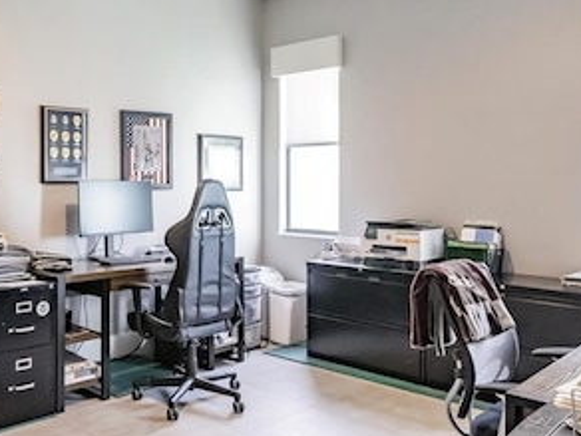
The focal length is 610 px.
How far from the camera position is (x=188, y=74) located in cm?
490

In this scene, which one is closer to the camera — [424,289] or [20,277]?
[424,289]

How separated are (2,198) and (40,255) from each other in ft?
1.64

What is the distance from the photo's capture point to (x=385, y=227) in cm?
447

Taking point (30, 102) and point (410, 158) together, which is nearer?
point (30, 102)

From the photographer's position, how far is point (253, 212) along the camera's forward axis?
5.64 meters

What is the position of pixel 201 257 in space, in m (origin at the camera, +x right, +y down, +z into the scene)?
(-0.53, 0.23, 3.56)

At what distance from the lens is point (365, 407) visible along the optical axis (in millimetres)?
3733

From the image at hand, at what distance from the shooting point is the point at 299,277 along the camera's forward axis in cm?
552

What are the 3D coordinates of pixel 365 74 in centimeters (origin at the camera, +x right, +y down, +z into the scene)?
(58, -116, 501)

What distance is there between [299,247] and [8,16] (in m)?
3.07

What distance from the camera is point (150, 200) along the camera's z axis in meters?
4.40

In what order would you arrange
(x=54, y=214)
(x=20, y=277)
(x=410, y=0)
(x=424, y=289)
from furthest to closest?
(x=410, y=0), (x=54, y=214), (x=20, y=277), (x=424, y=289)

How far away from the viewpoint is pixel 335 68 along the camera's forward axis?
5179 mm

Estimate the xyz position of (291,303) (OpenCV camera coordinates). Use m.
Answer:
(-0.02, 0.69, 5.08)

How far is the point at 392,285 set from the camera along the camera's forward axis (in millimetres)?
4310

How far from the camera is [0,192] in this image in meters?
3.68

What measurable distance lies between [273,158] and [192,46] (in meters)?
1.30

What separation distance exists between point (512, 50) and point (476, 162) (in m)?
0.78

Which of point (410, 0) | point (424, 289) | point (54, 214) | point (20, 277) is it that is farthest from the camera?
point (410, 0)

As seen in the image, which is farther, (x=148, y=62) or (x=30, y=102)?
(x=148, y=62)

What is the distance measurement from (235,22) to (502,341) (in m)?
3.78

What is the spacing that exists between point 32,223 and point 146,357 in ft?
4.51
